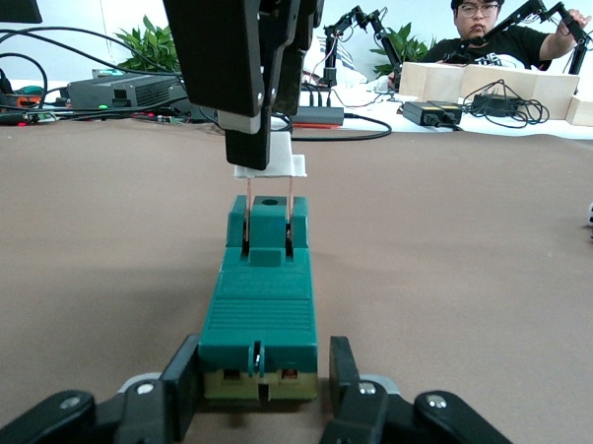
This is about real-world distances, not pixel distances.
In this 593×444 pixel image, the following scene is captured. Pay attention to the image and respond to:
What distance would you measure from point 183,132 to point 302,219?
17.09 inches

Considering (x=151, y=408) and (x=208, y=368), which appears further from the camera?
(x=208, y=368)

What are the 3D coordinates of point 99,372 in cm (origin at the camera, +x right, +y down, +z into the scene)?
(-8.3, 6.3, 15.9)

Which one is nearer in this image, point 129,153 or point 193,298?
point 193,298

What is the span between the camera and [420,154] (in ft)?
1.64

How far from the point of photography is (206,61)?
0.14 m

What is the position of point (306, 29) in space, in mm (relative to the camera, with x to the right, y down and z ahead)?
(5, -100, 199)

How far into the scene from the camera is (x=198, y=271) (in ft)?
0.76

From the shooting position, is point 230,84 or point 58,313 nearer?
point 230,84

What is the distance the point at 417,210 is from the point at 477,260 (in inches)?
3.38

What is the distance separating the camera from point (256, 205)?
0.20m

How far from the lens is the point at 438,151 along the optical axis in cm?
51.8

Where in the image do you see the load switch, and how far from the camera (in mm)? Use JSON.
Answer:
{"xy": [262, 303], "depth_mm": 155}

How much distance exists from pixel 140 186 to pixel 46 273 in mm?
152

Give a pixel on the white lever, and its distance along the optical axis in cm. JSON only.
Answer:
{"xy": [285, 163], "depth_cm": 19.8}

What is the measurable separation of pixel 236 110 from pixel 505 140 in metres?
0.56

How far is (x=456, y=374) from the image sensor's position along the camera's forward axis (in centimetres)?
16.2

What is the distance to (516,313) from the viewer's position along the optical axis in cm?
20.1

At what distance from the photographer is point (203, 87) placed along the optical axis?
6.03 inches
